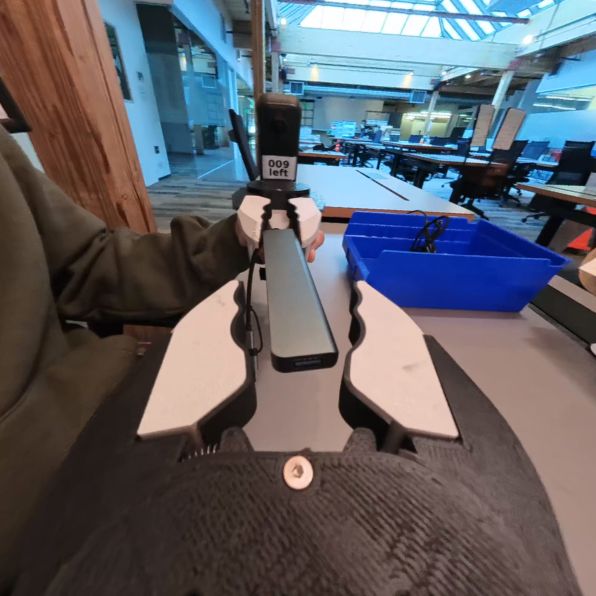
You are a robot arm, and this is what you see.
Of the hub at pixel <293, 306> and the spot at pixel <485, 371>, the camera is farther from the spot at pixel <485, 371>.
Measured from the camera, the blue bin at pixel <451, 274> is 37.3 centimeters away.
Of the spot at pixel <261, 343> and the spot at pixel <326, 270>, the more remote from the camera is the spot at pixel <326, 270>.
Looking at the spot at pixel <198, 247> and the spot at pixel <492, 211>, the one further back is the spot at pixel <492, 211>.
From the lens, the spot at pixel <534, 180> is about 436.2 centimeters away.
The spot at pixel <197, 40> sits 490.9 centimeters from the camera.
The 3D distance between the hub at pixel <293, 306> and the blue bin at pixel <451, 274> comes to 34.6 centimeters.
